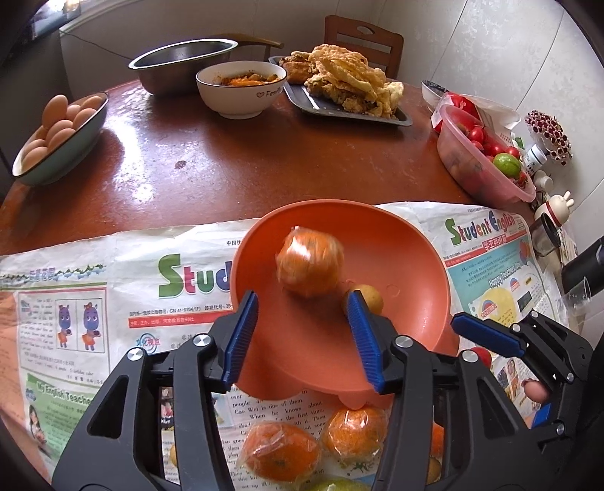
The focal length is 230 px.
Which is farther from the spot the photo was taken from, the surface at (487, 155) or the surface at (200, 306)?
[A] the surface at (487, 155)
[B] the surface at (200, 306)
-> A
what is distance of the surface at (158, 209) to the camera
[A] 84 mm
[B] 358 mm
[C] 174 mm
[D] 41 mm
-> C
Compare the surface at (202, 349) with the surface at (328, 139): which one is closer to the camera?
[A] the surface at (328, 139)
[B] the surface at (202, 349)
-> B
